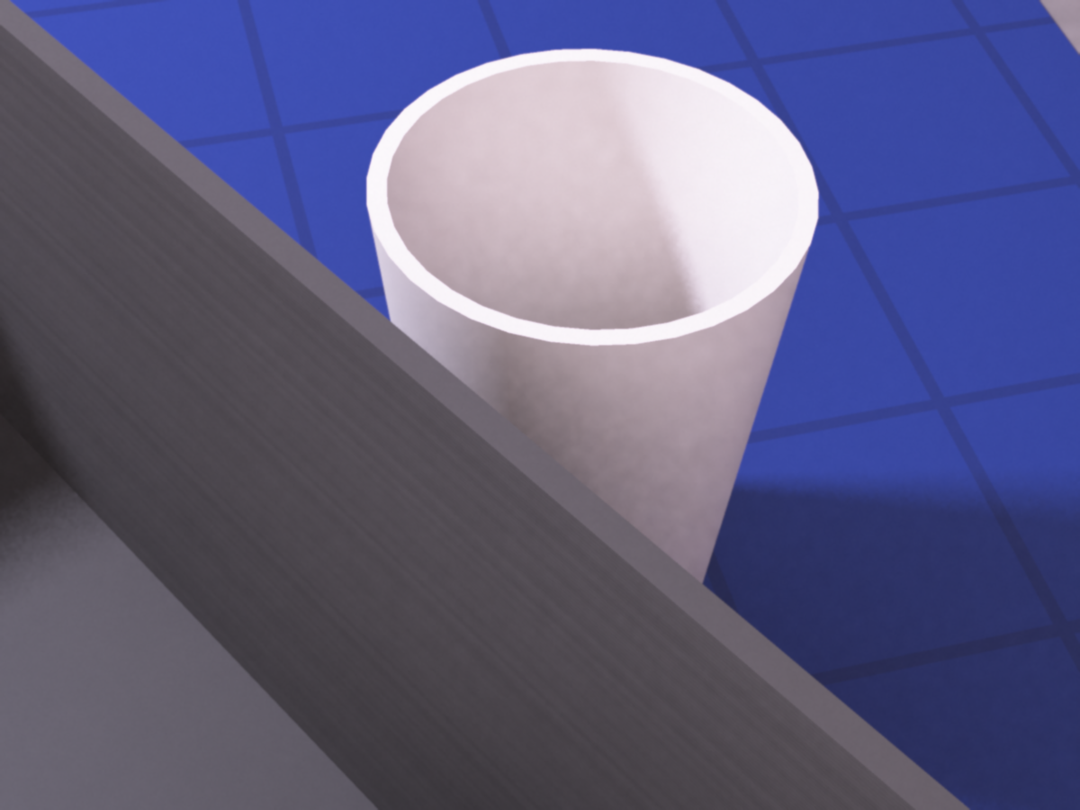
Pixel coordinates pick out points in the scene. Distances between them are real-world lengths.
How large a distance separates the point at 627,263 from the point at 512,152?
3.2 centimetres

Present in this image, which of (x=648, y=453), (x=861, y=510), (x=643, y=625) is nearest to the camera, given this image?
(x=643, y=625)

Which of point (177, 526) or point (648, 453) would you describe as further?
point (177, 526)

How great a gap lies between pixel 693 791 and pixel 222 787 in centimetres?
12.4

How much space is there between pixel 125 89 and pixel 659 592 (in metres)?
0.293

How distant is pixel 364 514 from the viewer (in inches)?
10.69

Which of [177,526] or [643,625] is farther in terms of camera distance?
[177,526]

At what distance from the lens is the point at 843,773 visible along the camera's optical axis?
0.675ft

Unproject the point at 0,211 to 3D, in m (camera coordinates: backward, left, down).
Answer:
(-0.329, 0.091, -0.033)

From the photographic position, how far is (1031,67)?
1.584 feet

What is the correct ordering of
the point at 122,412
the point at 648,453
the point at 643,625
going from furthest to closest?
the point at 122,412 > the point at 648,453 > the point at 643,625

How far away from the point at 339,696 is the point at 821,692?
0.127m

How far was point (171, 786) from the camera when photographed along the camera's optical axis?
33.3 centimetres

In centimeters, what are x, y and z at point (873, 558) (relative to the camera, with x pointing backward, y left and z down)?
(-37.5, -6.4, 3.0)

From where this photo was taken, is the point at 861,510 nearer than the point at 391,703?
No

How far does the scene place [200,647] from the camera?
0.353 meters

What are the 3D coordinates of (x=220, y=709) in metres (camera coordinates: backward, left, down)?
(-0.344, 0.057, 0.054)

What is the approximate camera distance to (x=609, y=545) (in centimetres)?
22.1

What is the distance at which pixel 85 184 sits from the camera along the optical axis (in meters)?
0.292

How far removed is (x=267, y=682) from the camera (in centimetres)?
34.3

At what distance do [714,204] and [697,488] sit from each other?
0.049 m

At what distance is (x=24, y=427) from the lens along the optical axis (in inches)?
15.07

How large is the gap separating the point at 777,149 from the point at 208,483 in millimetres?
106
